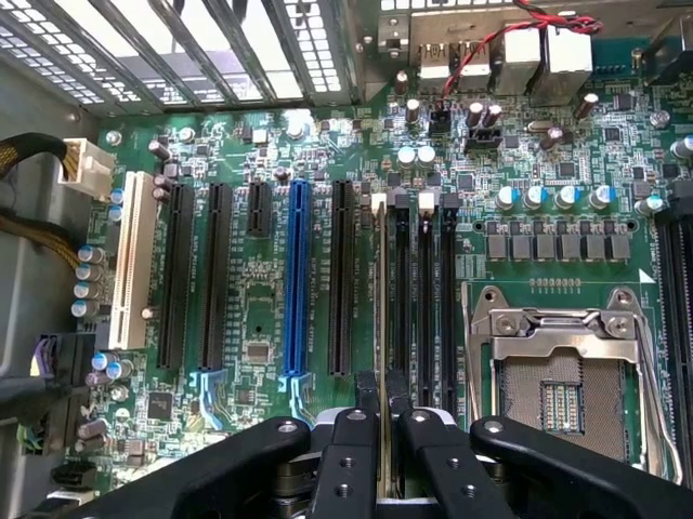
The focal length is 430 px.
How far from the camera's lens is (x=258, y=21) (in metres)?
0.158

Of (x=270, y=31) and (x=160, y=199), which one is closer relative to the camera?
(x=270, y=31)

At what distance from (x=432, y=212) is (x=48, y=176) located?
0.606 ft

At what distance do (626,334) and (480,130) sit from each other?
10.8 cm

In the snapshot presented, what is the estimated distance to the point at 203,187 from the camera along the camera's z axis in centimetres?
21.8

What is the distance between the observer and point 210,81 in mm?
199

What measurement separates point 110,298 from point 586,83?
25.5 centimetres

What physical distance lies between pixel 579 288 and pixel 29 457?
0.263 m

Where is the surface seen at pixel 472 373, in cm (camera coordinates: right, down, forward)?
(5.5, 4.8, 18.5)

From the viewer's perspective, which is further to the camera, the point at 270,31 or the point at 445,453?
the point at 270,31

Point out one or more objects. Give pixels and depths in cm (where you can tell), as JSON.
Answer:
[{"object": "green motherboard", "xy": [248, 314], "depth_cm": 20.5}, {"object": "CPU socket", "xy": [558, 378], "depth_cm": 18.0}, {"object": "ram", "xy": [382, 324]}]

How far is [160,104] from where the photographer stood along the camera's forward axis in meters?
0.221

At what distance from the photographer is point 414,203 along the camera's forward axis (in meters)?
0.202

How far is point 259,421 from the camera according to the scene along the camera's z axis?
19.6cm

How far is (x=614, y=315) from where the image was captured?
0.585 ft

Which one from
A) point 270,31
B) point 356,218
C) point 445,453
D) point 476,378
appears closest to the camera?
point 445,453

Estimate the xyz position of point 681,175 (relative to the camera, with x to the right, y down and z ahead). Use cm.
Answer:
(15.1, -4.0, 18.9)

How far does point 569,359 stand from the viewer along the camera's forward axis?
180 mm
